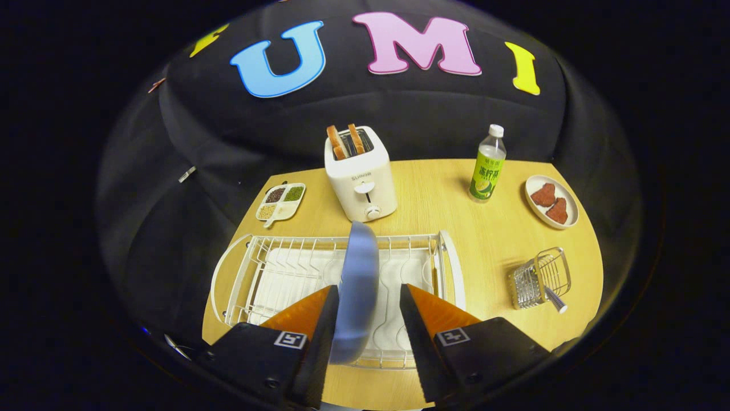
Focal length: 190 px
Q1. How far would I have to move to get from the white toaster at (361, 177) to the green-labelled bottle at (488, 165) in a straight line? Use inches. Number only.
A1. 10.3

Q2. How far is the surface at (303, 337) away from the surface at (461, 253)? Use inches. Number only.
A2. 13.6

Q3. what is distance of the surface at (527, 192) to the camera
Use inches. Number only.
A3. 14.0

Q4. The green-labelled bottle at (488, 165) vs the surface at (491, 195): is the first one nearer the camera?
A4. Yes.

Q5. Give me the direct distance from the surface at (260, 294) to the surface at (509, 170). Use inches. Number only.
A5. 31.4

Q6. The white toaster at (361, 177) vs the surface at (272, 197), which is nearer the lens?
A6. white toaster at (361, 177)

